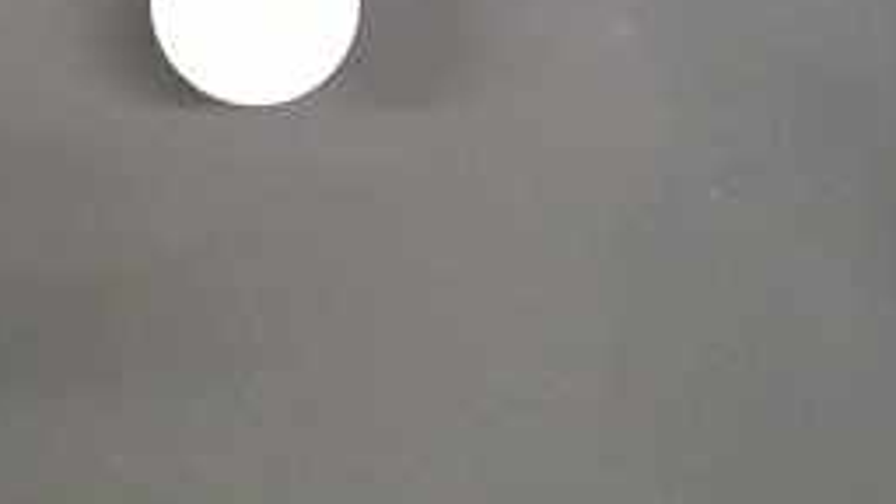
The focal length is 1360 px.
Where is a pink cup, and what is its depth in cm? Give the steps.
Pixel: (257, 1)
Edges: (148, 3), (358, 3)
Size in the image = 358 - 148 = 210 px
True size ≈ 8.1 cm
Distance from the camera = focal length × true size / size in the image = 1360 × 8.1 / 210 = 52.5 cm
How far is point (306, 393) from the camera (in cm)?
62.1
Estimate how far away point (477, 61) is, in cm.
58.0
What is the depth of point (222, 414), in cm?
62.4
